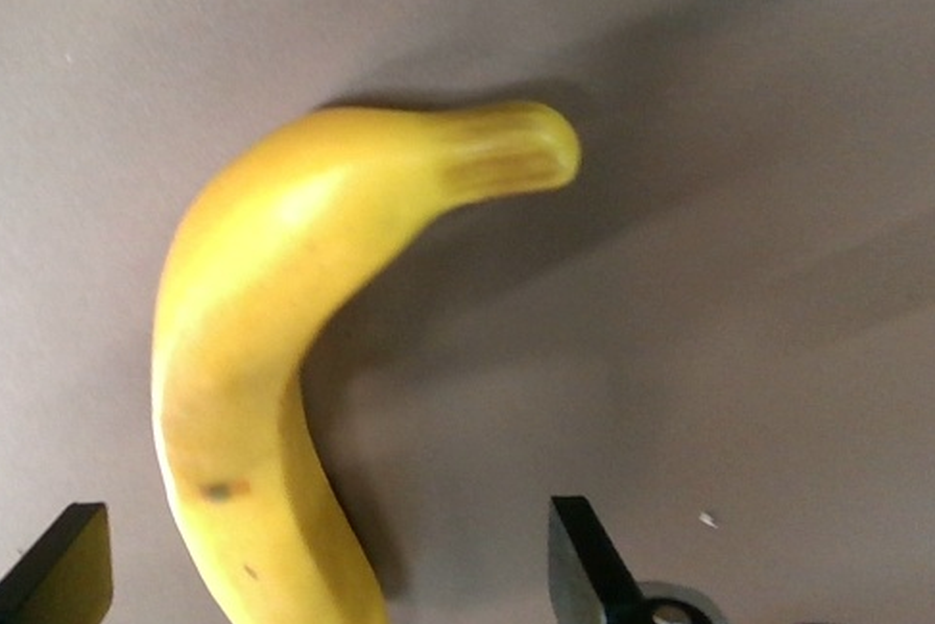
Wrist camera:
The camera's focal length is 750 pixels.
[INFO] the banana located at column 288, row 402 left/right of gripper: left
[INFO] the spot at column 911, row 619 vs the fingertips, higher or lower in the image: lower
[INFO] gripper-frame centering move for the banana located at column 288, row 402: 1.0 cm to the left, then 2.4 cm up
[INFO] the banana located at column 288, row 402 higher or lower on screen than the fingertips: higher
